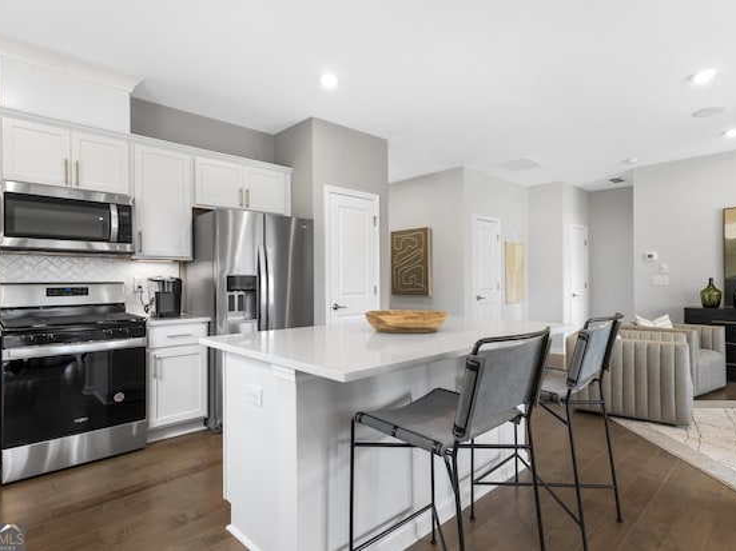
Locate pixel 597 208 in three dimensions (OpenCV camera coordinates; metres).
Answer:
(3.97, -1.15, 7.45)

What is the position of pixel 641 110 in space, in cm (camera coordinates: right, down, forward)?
(249, -151, 392)

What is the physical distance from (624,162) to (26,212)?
6.34 m

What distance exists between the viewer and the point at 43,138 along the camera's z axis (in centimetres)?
284

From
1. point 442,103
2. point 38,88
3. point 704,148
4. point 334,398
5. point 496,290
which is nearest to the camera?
point 334,398

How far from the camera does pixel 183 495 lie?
7.73 ft

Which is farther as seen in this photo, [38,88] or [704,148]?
[704,148]

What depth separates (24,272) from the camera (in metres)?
3.00

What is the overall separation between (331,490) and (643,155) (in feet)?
18.5

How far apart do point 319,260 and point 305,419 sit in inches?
100

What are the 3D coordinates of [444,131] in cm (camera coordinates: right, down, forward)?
(79, -150, 448)

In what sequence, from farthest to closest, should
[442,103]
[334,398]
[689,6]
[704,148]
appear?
[704,148] → [442,103] → [689,6] → [334,398]

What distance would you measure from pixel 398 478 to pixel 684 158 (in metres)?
5.79

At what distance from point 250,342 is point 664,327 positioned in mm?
4122

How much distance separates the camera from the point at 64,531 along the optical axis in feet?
6.67

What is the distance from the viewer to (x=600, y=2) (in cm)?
240

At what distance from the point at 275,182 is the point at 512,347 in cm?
325

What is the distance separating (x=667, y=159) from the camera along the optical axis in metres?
5.53

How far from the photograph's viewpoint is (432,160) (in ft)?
18.3

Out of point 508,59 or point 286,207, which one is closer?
point 508,59

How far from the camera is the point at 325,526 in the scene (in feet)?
5.34

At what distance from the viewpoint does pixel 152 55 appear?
2.93 metres
